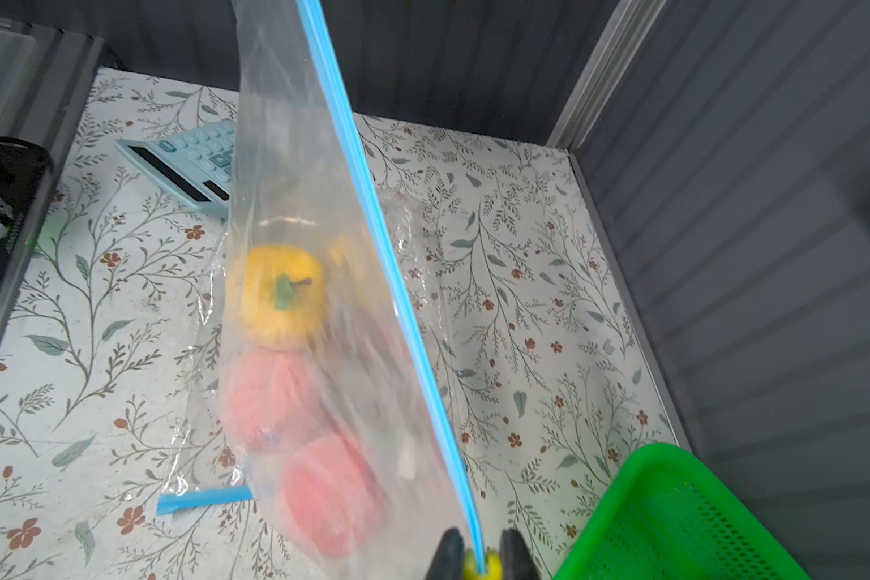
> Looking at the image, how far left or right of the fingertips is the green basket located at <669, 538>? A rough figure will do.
0.21 meters to the right, approximately.
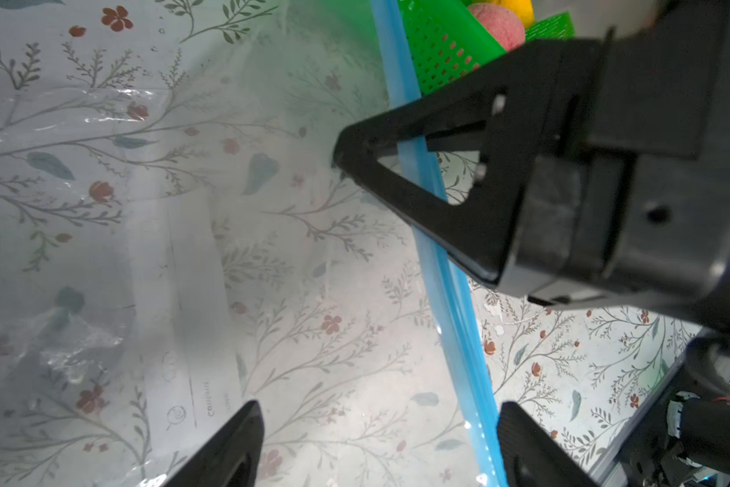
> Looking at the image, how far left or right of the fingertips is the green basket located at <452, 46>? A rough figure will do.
0.04 meters to the right, approximately.
